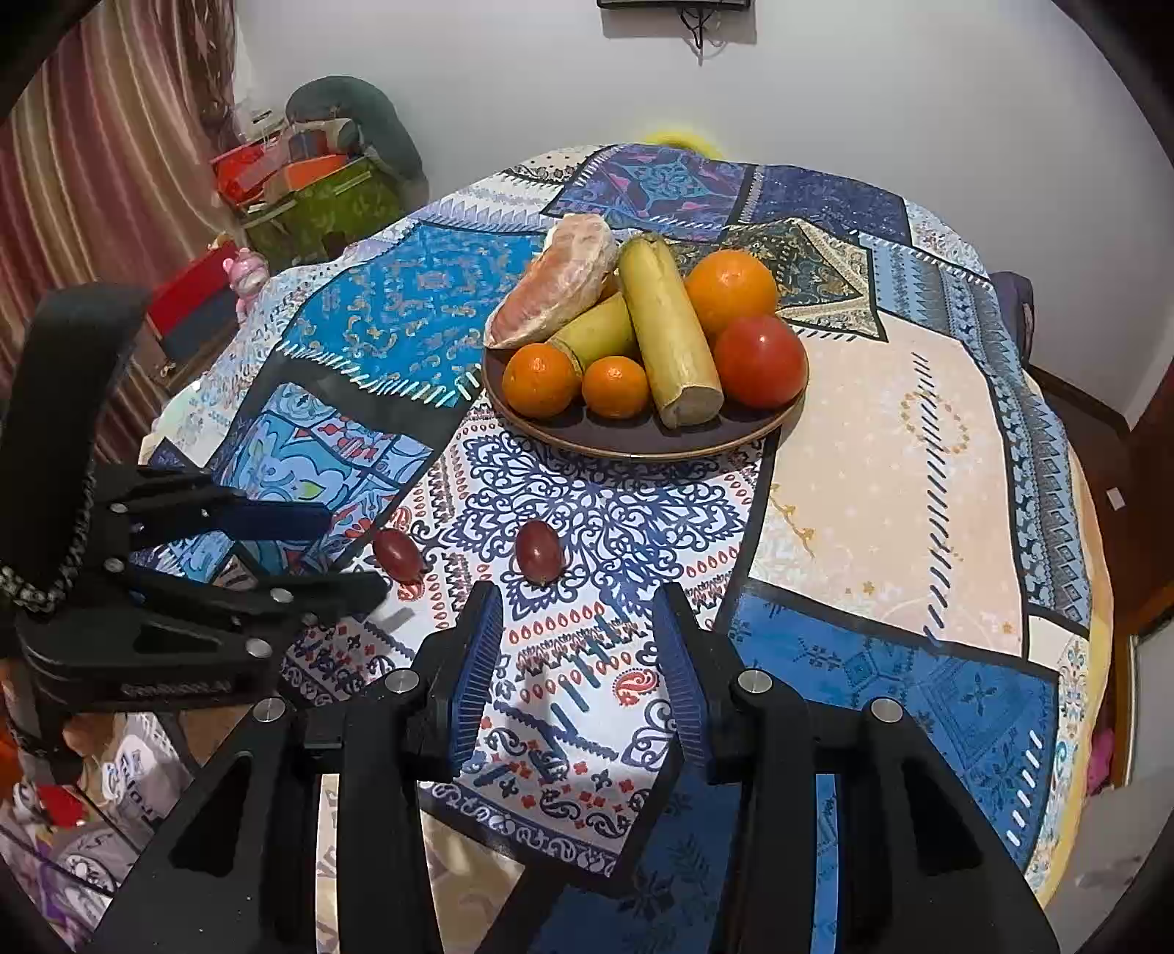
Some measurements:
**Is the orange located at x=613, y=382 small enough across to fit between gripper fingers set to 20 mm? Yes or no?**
no

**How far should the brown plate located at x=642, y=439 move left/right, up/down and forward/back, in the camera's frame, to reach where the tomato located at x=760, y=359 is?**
right 55 mm, then up 37 mm, then back 25 mm

